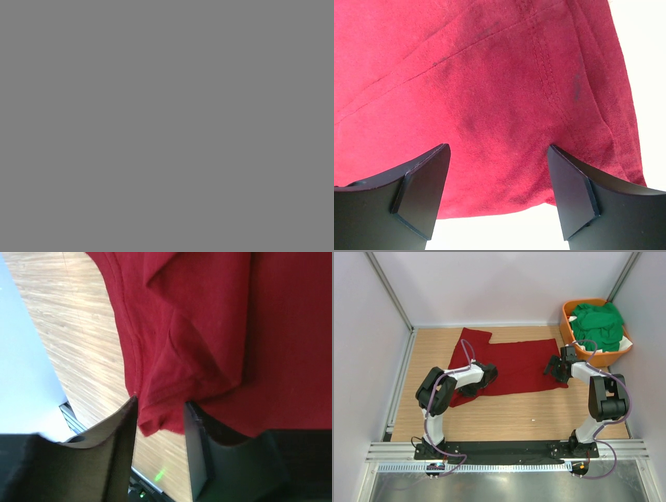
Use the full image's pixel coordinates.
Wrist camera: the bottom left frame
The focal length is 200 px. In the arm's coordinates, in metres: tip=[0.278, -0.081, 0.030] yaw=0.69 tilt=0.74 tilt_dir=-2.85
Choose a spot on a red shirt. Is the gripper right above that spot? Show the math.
Red shirt: pixel (207, 320)
Spot straight below the gripper: (161, 403)
Gap right in the picture ≈ 0.030 m
Gap up in the picture ≈ 0.069 m
Picture right, in the arm's axes = (cos(yaw), sin(yaw)) = (cos(0.69), sin(0.69)) = (0.771, 0.637)
Picture up, in the arm's axes = (-sin(yaw), cos(yaw)) = (-0.637, 0.771)
Move = gap right × picture right + gap up × picture up = 0.030 × (0.771, 0.637) + 0.069 × (-0.637, 0.771) = (-0.021, 0.072) m
New position = tip + move = (0.278, -0.081) + (-0.021, 0.072) = (0.257, -0.009) m
Length of the move = √((-0.021)² + 0.072²) = 0.075 m
Lined up (within 0.02 m)? 0.075 ≥ 0.02, so no
